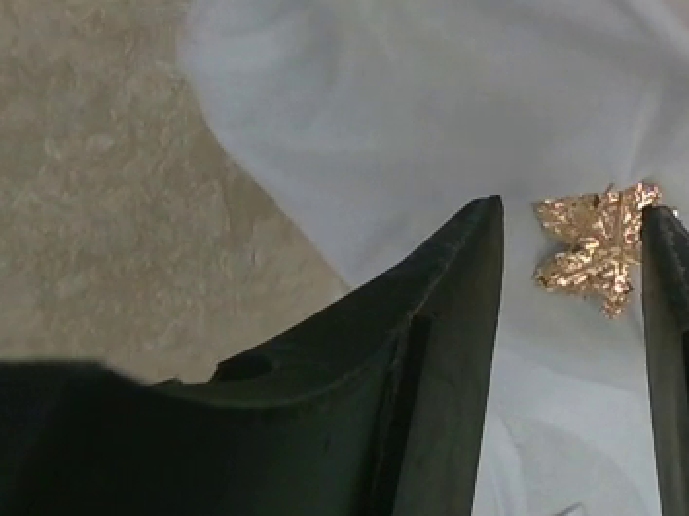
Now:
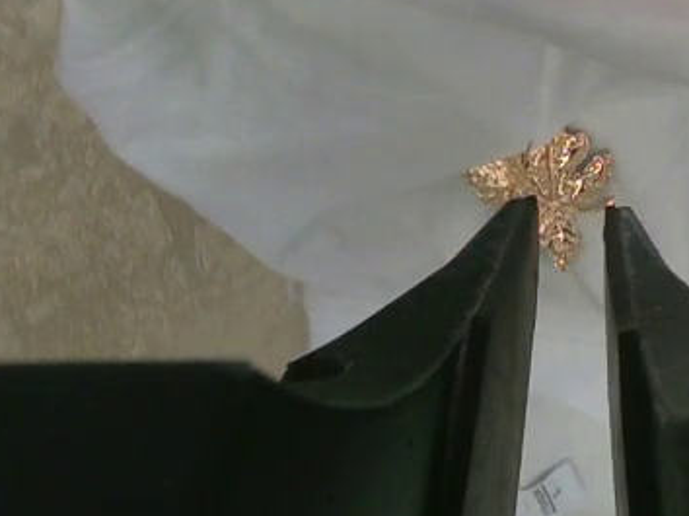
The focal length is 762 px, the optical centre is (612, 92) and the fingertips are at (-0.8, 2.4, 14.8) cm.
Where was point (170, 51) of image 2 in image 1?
[308, 42]
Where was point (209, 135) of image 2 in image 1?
[318, 130]
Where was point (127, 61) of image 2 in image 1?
[264, 44]
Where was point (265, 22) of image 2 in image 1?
[397, 26]
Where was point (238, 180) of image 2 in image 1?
[331, 179]
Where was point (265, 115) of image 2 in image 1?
[376, 119]
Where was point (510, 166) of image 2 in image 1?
[582, 205]
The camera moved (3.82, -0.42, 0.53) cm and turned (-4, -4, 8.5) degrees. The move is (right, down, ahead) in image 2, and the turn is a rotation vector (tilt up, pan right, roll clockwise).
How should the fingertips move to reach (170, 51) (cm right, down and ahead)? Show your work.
Match in image 1: (308, 42)
Lens distortion: small
Corrected for the turn = (308, 42) rotated by (4, 4, -8.5) degrees = (359, 31)
Shift in x = 359 − 170 = 189 px
Pixels from centre = 359 − 612 = -253 px
Depth = (focal length × move right − pixels from centre × move ahead) ÷ shift = (762 × 3.82 − (-253) × 0.53) ÷ 189 = (2910.84 − (-134.09)) ÷ 189 = 3044.93 ÷ 189 = 16.1 cm
Right of the camera ≈ -9.5 cm
Down from the camera ≈ -0.9 cm
Offset = (right, down, depth) − fingertips = (-9.5, -0.9, 16.1) − (-0.8, 2.4, 14.8) = (-8.7, -3.3, 1.3) cm
If I closed now, would that point be between the fingertips? no
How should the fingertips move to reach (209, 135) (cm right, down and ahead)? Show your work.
Match in image 1: (318, 130)
Lens distortion: small
Corrected for the turn = (318, 130) rotated by (4, 4, -8.5) degrees = (383, 115)
Shift in x = 383 − 209 = 174 px
Pixels from centre = 383 − 612 = -229 px
Depth = (focal length × move right − pixels from centre × move ahead) ÷ shift = (762 × 3.82 − (-229) × 0.53) ÷ 174 = (2910.84 − (-121.37)) ÷ 174 = 3032.21 ÷ 174 = 17.4 cm
Right of the camera = (x − centre x) × depth ÷ focal length = (209 − 612) × 17.4 ÷ 762 = -9.2 cm
Down from the camera = (y − centre y) × depth ÷ focal length = (135 − 92) × 17.4 ÷ 762 = 1.0 cm
Offset = (right, down, depth) − fingertips = (-9.2, 1.0, 17.4) − (-0.8, 2.4, 14.8) = (-8.4, -1.4, 2.6) cm
If I closed now, would that point be between the fingertips? no
